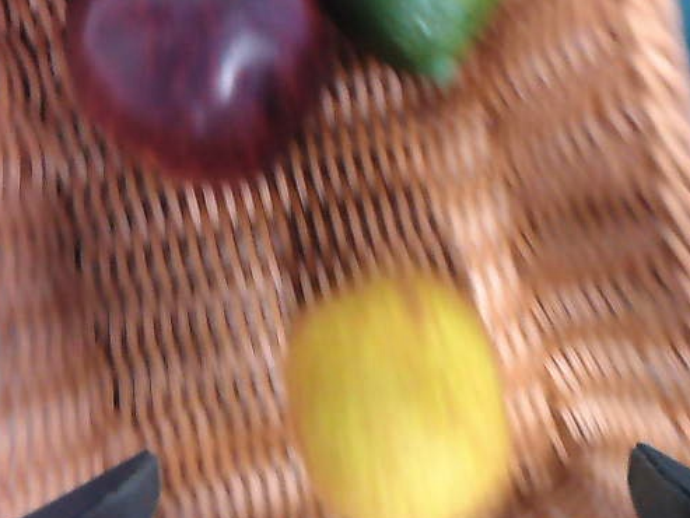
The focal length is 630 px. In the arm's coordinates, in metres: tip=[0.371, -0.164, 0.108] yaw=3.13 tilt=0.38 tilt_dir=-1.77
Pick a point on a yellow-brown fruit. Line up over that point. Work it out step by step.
Yellow-brown fruit: pixel (399, 412)
Going straight down, the gripper lands at: (392, 438)
Gap right in the image ≈ 0.002 m
Gap up in the image ≈ 0.006 m
Image right, in the arm's axes = (cos(yaw), sin(yaw)) = (cos(3.13), sin(3.13)) = (-1.000, 0.012)
Image up, in the arm's axes = (-sin(yaw), cos(yaw)) = (-0.012, -1.000)
Move = gap right × image right + gap up × image up = 0.002 × (-1.000, 0.012) + 0.006 × (-0.012, -1.000) = (-0.002, -0.006) m
Goal = tip + move = (0.371, -0.164) + (-0.002, -0.006) = (0.369, -0.170) m
Length of the move = √((-0.002)² + (-0.006)²) = 0.006 m
Already lined up (within 0.02 m)? 0.006 < 0.02, so yes
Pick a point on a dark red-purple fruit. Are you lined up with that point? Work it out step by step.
Dark red-purple fruit: pixel (198, 67)
Going straight down, the gripper lands at: (392, 438)
Gap right in the image ≈ -0.043 m
Gap up in the image ≈ 0.084 m
Image right, in the arm's axes = (cos(yaw), sin(yaw)) = (cos(3.13), sin(3.13)) = (-1.000, 0.012)
Image up, in the arm's axes = (-sin(yaw), cos(yaw)) = (-0.012, -1.000)
Move = gap right × image right + gap up × image up = -0.043 × (-1.000, 0.012) + 0.084 × (-0.012, -1.000) = (0.042, -0.085) m
Goal = tip + move = (0.371, -0.164) + (0.042, -0.085) = (0.413, -0.249) m
Length of the move = √(0.042² + (-0.085)²) = 0.095 m
Lined up (within 0.02 m)? 0.095 ≥ 0.02, so no
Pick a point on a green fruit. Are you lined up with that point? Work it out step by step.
Green fruit: pixel (414, 10)
Going straight down, the gripper lands at: (392, 438)
Gap right in the image ≈ 0.006 m
Gap up in the image ≈ 0.103 m
Image right, in the arm's axes = (cos(yaw), sin(yaw)) = (cos(3.13), sin(3.13)) = (-1.000, 0.012)
Image up, in the arm's axes = (-sin(yaw), cos(yaw)) = (-0.012, -1.000)
Move = gap right × image right + gap up × image up = 0.006 × (-1.000, 0.012) + 0.103 × (-0.012, -1.000) = (-0.007, -0.103) m
Goal = tip + move = (0.371, -0.164) + (-0.007, -0.103) = (0.364, -0.267) m
Length of the move = √((-0.007)² + (-0.103)²) = 0.103 m
Lined up (within 0.02 m)? 0.103 ≥ 0.02, so no
